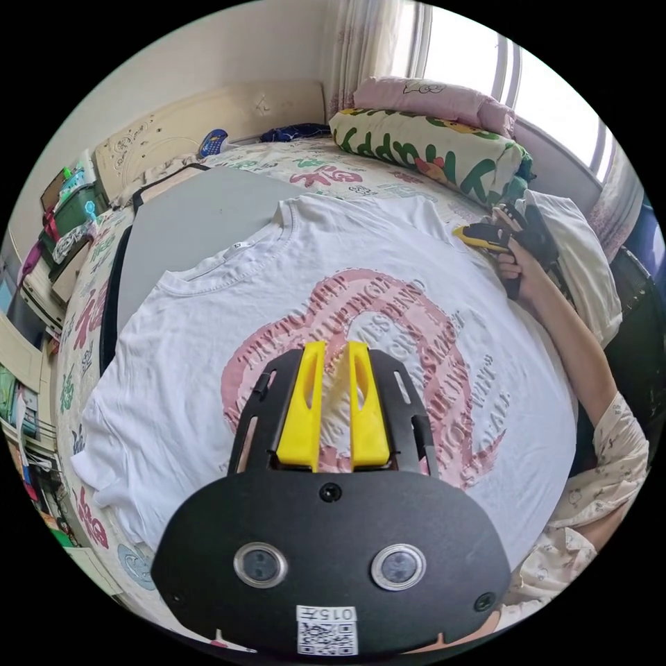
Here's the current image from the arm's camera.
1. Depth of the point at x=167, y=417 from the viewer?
The camera is 0.15 metres from the point at x=167, y=417.
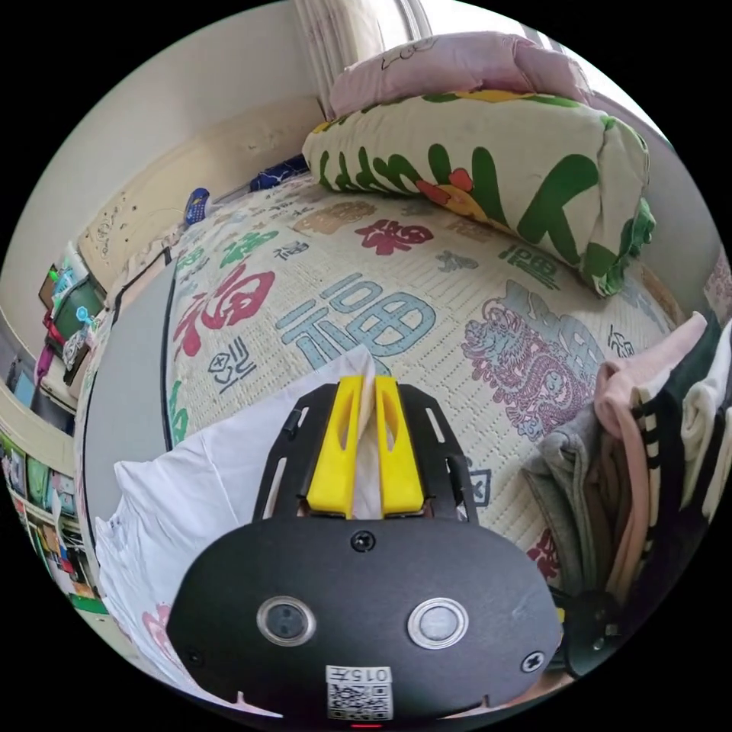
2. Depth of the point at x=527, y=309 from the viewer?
The camera is 0.22 metres from the point at x=527, y=309.
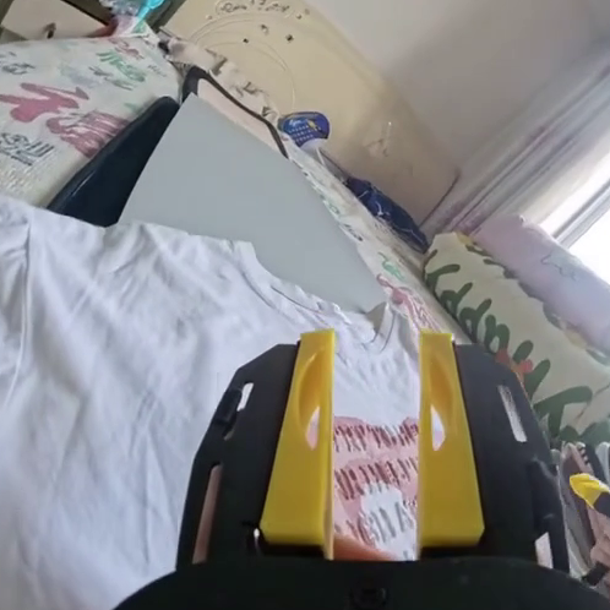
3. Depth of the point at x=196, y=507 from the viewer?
The camera is 0.07 metres from the point at x=196, y=507.
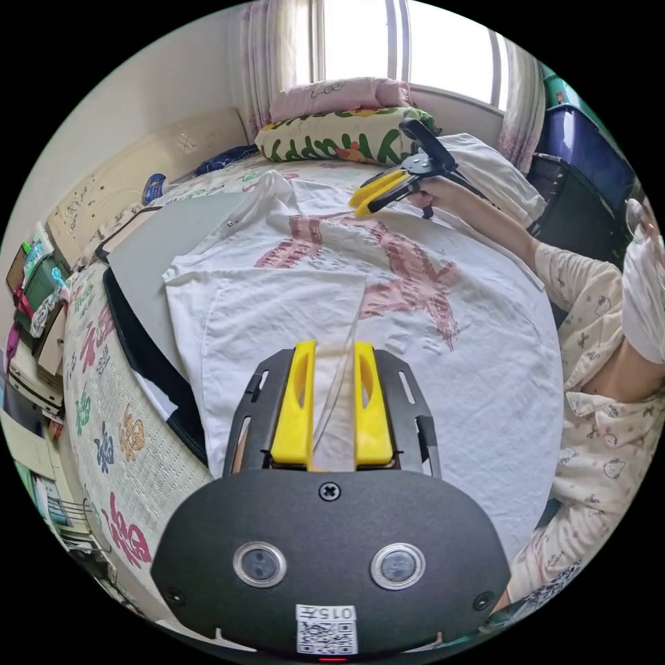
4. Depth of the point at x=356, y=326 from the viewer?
The camera is 0.21 metres from the point at x=356, y=326.
